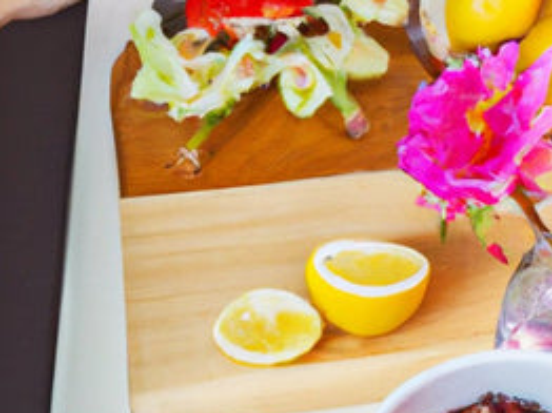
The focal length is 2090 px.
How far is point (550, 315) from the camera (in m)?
1.02
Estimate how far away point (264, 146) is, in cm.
119.2
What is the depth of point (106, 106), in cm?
123.8
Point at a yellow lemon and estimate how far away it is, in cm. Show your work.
Position in the image: (367, 285)
Edge pixels: (306, 281), (426, 287)
Size in the image = sqrt((426 - 306)**2 + (287 - 281)**2) = 120 px
True size ~ 6.2 cm
Depth = focal length * true size / size in the image = 2090 * 6.2 / 120 = 108.0 cm
